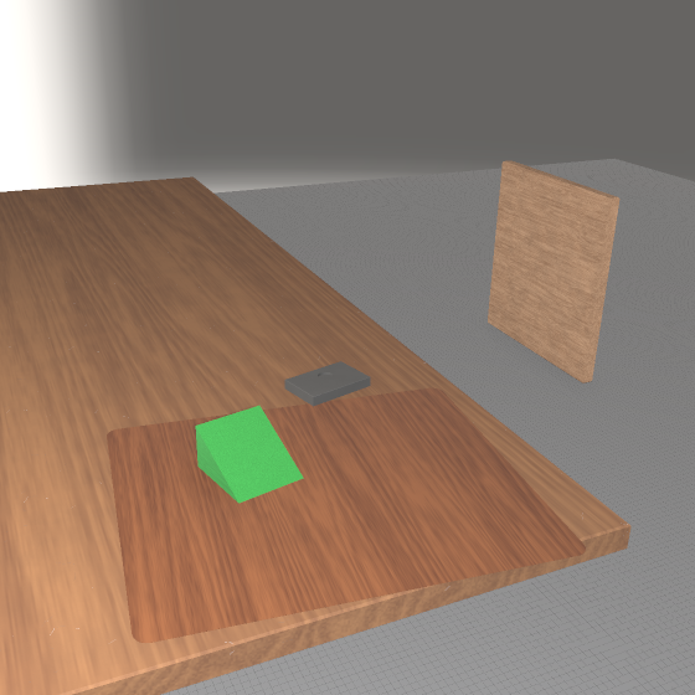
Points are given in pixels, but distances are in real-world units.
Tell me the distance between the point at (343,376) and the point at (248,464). 236mm.
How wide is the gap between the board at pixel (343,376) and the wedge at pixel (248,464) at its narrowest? 105mm.
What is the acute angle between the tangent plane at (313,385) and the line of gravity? 89°.
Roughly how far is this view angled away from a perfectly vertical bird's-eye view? 66°.
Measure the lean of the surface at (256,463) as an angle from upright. 60°.
